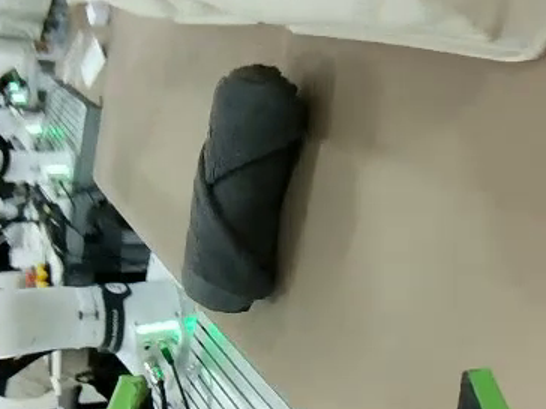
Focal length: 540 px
Need to know how long the dark grey towel near (258,113) is before moving on. 20.9 cm
Can you estimate how wide the dark grey towel near (258,113) actually is? 7.5 cm
Where along the depth axis is the dark grey towel near (258,113), counting from the camera? 41.2 cm
